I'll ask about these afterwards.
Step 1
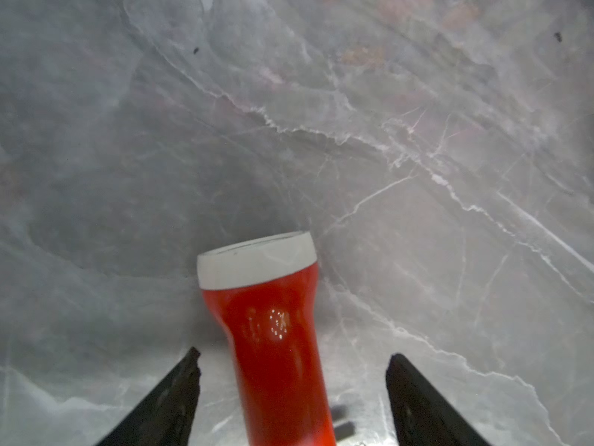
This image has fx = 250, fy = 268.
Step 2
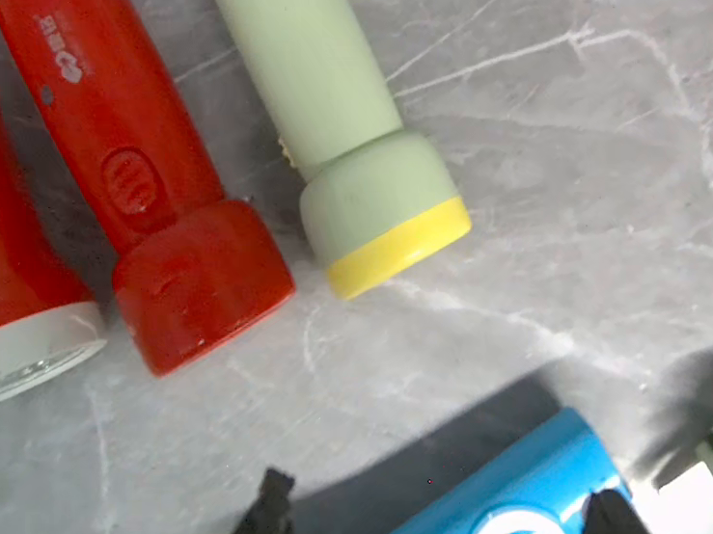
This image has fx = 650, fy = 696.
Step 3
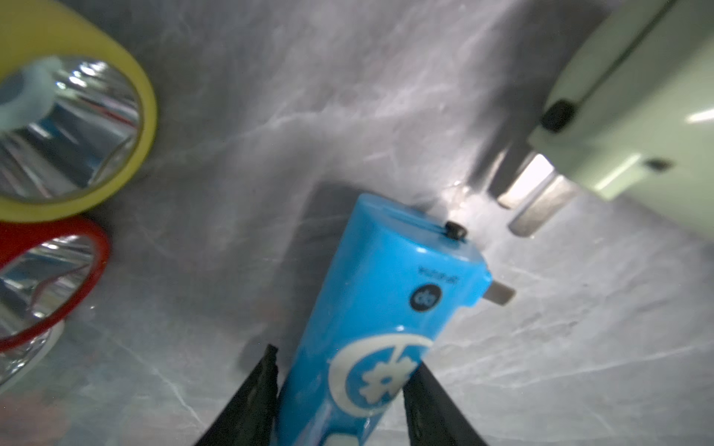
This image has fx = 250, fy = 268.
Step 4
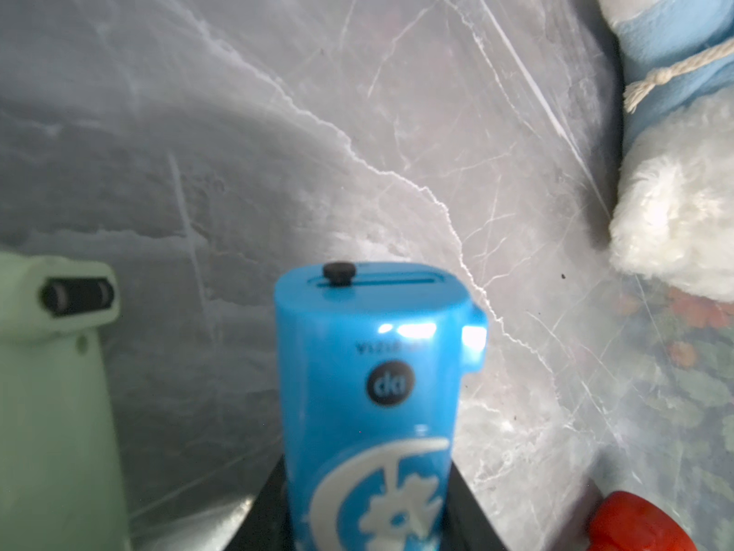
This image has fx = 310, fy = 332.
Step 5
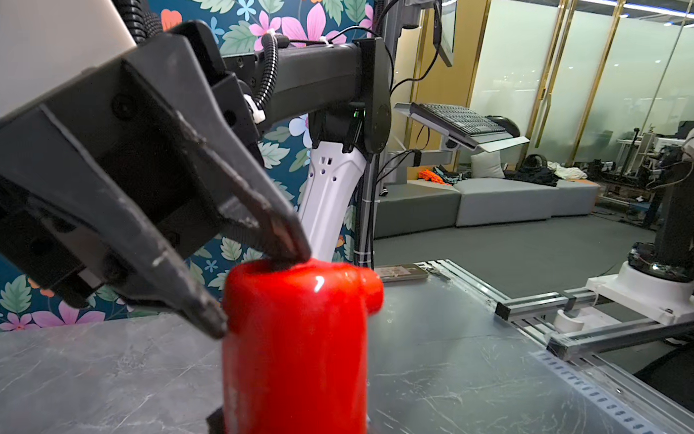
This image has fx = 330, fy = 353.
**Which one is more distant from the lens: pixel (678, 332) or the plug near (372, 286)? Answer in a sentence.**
Pixel (678, 332) is the more distant one.

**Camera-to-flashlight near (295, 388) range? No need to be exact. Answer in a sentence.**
That's 6 cm.

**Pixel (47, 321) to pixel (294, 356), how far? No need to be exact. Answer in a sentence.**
I'd say 80 cm.

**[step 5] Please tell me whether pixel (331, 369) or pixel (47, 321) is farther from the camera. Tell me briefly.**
Probably pixel (47, 321).

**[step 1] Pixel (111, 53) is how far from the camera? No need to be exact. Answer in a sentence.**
That's 13 cm.

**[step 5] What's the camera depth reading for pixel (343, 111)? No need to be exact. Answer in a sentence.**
That's 41 cm.

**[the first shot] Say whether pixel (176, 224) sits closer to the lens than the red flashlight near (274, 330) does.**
No.

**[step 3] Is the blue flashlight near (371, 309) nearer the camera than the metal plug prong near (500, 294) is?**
Yes.

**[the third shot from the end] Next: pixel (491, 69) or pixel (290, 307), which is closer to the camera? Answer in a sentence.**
Pixel (491, 69) is in front.

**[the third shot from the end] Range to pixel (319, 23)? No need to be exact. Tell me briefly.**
Looks like 6 cm.

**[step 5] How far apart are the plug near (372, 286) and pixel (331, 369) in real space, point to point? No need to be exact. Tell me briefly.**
Around 2 cm, point to point.

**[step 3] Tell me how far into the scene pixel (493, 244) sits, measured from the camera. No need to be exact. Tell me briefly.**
Somewhere near 8 cm.

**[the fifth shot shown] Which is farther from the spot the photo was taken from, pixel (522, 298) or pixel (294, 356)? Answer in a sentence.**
Pixel (522, 298) is the more distant one.

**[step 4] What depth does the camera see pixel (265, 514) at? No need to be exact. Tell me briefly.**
Estimated at 7 cm.

